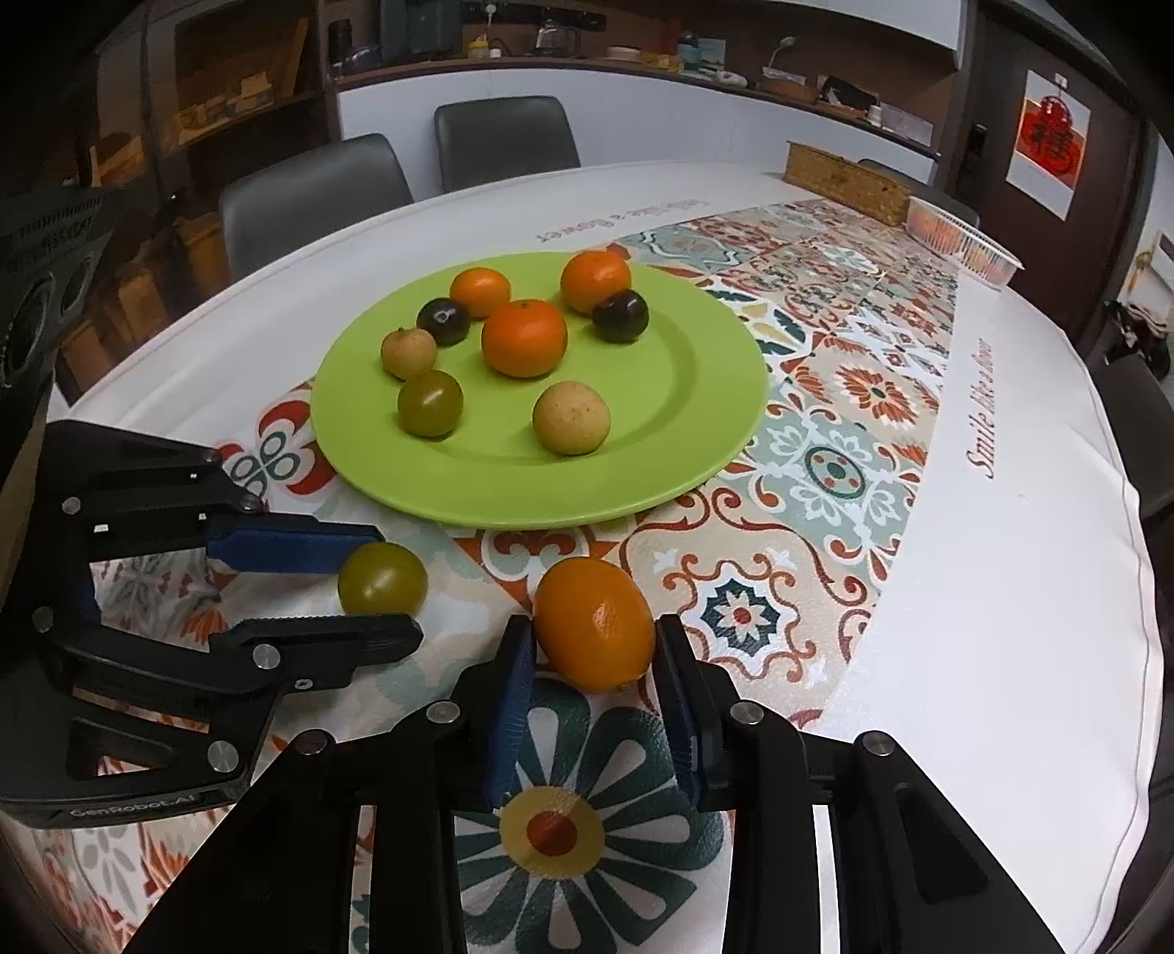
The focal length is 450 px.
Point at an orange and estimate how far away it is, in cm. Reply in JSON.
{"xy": [593, 621], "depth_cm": 10.4}
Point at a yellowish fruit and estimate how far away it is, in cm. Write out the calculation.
Position in the image: (572, 419)
Edge pixels: (532, 418), (610, 418)
Size in the image = 610 - 532 = 78 px
Actual size ≈ 2.9 cm
Distance = focal length × actual size / size in the image = 450 × 2.9 / 78 = 16.7 cm
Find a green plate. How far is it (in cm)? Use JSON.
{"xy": [682, 392], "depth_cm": 19.6}
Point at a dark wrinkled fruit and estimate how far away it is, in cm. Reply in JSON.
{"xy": [621, 316], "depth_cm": 21.1}
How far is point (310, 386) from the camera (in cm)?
21.1
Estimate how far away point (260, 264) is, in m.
0.565
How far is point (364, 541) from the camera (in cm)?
13.1
